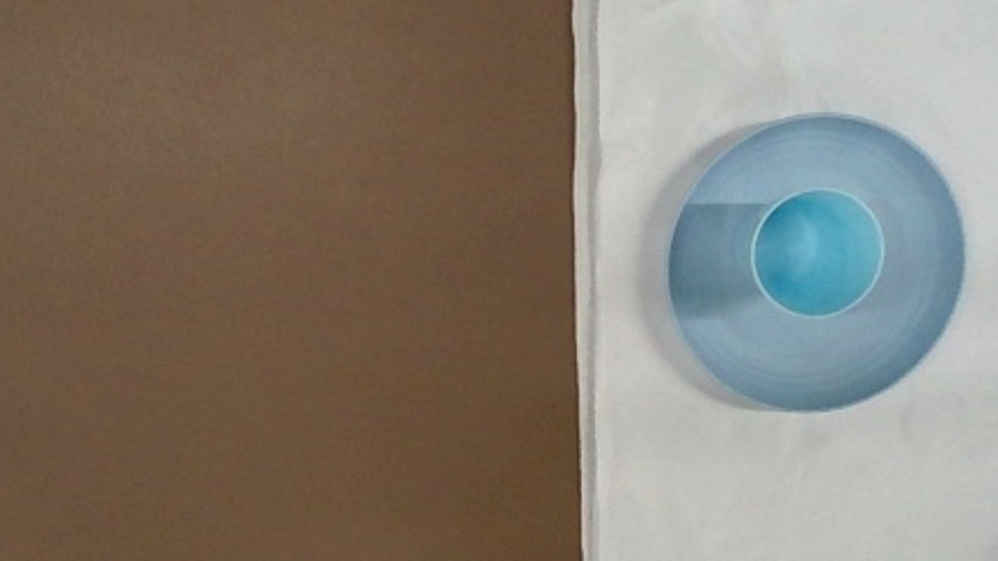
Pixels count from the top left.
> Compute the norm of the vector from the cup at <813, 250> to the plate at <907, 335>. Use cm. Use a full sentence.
distance from the cup at <813, 250> to the plate at <907, 335> is roughly 9.1 cm
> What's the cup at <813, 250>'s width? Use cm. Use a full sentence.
The breadth of the cup at <813, 250> is about 8.6 cm.
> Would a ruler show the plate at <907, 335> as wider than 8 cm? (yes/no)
yes
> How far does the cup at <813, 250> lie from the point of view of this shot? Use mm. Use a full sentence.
The cup at <813, 250> lies at roughly 599 mm from the camera.
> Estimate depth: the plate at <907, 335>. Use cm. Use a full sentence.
Along the camera's viewing axis, the plate at <907, 335> is 61.0 cm out.
